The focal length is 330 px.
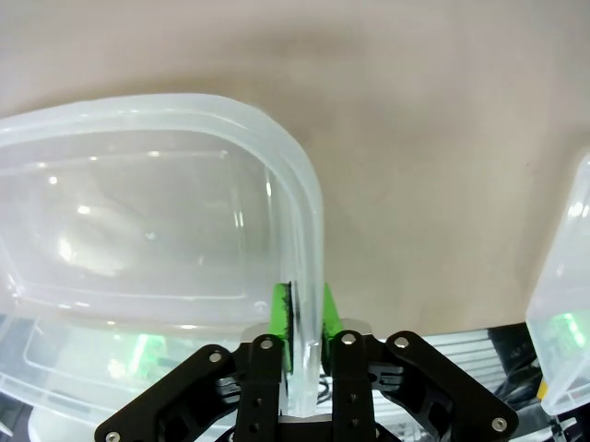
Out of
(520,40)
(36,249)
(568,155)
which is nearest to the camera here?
(520,40)

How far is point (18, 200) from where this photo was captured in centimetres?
18.3

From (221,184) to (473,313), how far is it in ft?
0.73

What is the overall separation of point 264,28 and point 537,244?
240mm

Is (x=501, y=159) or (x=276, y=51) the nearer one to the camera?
(x=276, y=51)

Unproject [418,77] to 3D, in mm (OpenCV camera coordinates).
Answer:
(65, -79, 156)

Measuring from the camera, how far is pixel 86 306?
9.10 inches

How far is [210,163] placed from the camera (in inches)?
6.78

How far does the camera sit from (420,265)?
0.723ft

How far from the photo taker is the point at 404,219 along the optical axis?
201 millimetres

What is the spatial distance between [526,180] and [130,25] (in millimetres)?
258

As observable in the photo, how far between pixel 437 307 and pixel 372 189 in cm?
11.9

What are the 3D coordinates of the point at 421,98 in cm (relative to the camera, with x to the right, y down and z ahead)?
(6.8, -6.9, 16.2)

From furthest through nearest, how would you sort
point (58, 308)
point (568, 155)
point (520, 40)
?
1. point (58, 308)
2. point (568, 155)
3. point (520, 40)

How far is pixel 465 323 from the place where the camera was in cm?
25.3

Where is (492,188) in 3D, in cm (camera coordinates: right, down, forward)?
(12.6, -2.5, 18.8)

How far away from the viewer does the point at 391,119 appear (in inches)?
6.65

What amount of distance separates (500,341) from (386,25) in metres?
0.49

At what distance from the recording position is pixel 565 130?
16.2 cm

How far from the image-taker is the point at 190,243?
199 millimetres

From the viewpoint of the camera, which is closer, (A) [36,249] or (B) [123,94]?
(B) [123,94]

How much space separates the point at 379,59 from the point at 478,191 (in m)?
0.10
